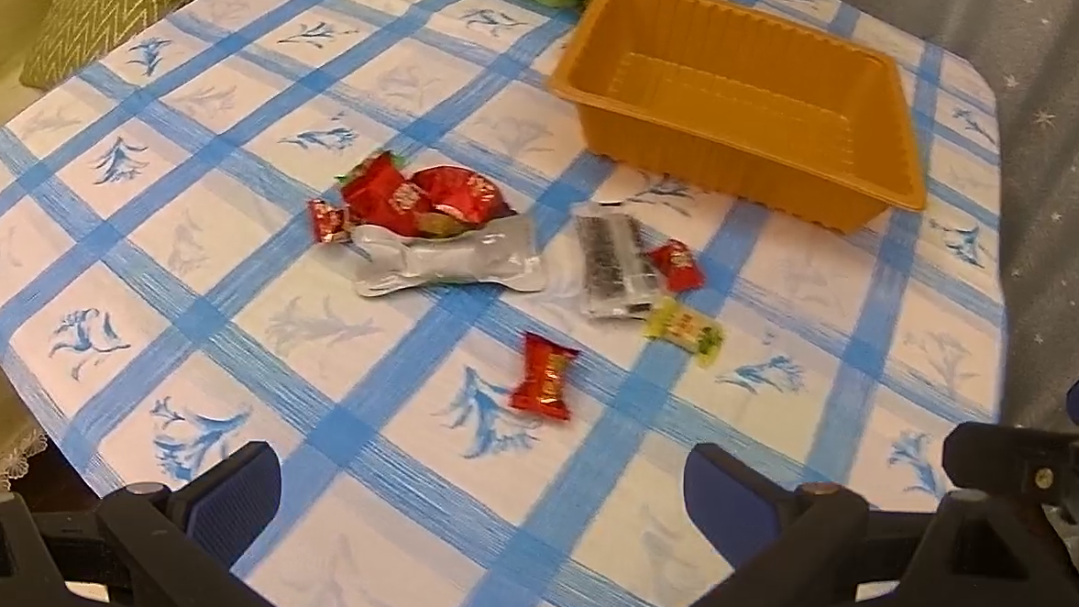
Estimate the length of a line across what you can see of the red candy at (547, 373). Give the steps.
True size: about 4.1 cm
Edges: (537, 415), (555, 343)
Apparent size = sqrt((555 - 537)^2 + (415 - 343)^2) = 74 px
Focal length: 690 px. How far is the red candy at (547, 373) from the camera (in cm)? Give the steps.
Depth = focal length * true size / apparent size = 690 * 4.1 / 74 = 38.2 cm
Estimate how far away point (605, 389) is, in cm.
37.7
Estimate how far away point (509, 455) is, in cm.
35.0
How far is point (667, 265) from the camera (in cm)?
41.9
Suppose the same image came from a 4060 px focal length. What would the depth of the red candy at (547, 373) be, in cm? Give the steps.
Depth = focal length * true size / apparent size = 4060 * 4.1 / 74 = 224.9 cm
